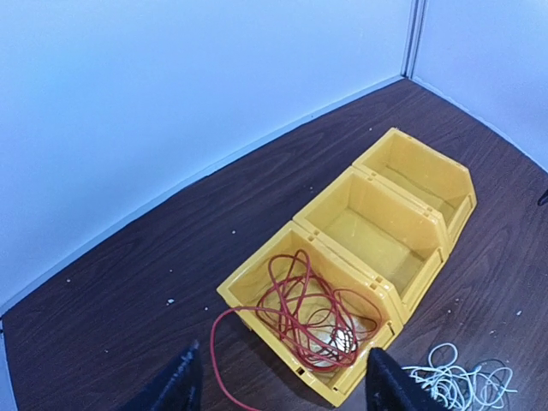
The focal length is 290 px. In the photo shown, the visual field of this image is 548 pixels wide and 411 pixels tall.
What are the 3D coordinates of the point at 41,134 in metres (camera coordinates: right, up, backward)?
(-0.335, 0.112, -0.296)

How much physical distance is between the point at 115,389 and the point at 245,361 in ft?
0.62

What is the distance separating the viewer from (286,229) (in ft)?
1.09

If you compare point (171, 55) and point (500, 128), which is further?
point (500, 128)

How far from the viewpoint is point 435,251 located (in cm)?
33.6

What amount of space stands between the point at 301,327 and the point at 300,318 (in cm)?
2.6

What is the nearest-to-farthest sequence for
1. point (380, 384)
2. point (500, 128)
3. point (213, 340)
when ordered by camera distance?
point (380, 384) < point (213, 340) < point (500, 128)

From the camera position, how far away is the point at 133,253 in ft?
1.38

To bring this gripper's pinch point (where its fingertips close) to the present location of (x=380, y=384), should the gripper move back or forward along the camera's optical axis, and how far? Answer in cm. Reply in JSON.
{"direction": "back", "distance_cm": 1.7}

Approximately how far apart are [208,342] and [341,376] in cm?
17.1

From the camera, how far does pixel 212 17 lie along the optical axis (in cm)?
35.0

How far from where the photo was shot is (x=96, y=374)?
306 millimetres

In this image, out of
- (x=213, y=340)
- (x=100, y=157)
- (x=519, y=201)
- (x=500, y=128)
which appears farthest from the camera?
(x=500, y=128)

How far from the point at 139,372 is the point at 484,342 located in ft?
1.51

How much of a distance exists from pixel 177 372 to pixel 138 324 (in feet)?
1.12

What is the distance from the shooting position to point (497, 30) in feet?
1.40

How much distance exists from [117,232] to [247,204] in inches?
9.25

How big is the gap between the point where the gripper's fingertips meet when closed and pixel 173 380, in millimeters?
40

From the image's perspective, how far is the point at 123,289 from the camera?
38.3 cm

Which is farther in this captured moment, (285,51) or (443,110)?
(443,110)

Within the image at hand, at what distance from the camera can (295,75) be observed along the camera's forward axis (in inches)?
20.25

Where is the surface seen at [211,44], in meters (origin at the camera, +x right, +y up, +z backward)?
(-0.106, 0.258, -0.380)

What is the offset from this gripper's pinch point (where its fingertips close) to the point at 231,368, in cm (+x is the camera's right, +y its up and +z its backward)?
(-6.2, -13.5, -22.1)

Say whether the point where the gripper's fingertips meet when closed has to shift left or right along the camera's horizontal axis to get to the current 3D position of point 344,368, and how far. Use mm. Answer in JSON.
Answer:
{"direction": "right", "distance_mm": 66}

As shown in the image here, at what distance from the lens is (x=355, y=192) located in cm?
40.3

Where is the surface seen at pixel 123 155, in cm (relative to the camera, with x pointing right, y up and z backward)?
(-25.2, 9.4, -40.8)

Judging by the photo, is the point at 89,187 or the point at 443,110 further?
the point at 443,110
